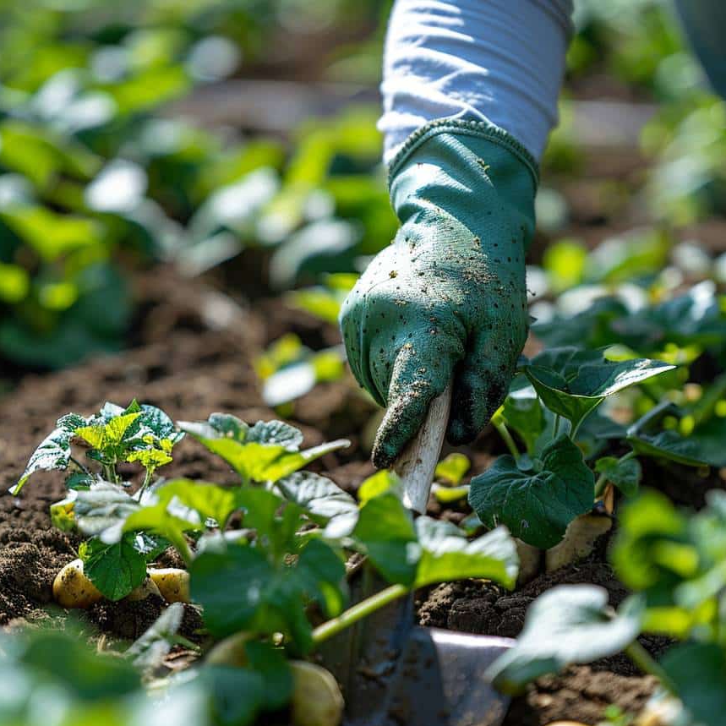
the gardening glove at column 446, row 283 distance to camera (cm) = 101.3
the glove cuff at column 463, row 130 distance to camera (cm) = 108.6
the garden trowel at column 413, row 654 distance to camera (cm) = 92.5
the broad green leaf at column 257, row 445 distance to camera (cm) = 88.6
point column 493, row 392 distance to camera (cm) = 102.0
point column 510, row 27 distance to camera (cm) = 112.1
